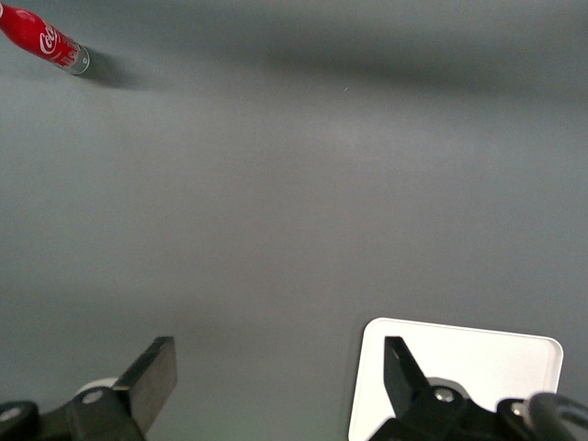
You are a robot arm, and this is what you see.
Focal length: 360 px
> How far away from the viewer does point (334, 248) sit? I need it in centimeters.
62.8 cm
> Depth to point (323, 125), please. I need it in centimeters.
61.3 cm
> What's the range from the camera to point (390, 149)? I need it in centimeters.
61.8 cm
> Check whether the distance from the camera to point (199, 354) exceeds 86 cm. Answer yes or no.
no
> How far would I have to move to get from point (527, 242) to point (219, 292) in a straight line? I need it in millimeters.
562 mm
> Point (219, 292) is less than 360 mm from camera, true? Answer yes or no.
no
